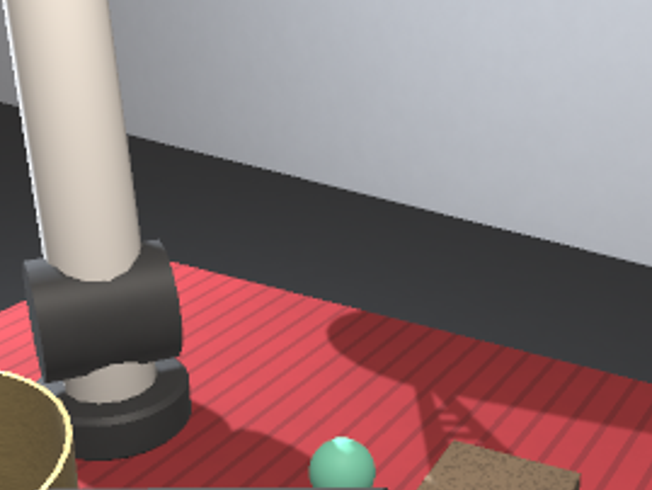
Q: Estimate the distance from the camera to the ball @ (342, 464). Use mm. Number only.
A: 608
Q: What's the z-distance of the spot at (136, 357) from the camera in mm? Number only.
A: 681
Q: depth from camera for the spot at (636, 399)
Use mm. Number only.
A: 746
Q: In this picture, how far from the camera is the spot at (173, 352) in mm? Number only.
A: 694
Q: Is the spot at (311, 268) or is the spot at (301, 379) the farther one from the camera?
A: spot at (311, 268)
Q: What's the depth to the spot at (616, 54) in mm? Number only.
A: 2742
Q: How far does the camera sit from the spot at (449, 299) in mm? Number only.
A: 2673
